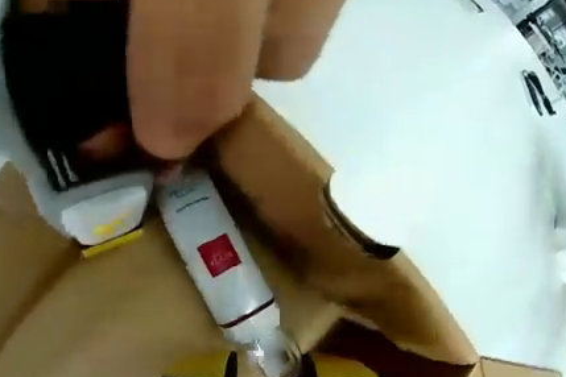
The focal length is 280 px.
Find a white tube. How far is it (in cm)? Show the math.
Location: (230, 282)
Endpoints: (201, 293), (255, 264)
Span in pixels = √((255 − 201)² + (293 − 264)²) = 61 px
True span ≈ 2.8 cm
Distance from the camera = focal length × true span ÷ span in pixels = 280 × 2.8 ÷ 61 = 12.9 cm
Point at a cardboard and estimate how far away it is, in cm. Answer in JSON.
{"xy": [40, 342], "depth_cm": 12.1}
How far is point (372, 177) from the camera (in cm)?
18.2
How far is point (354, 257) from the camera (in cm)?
8.9
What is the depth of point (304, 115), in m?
0.179
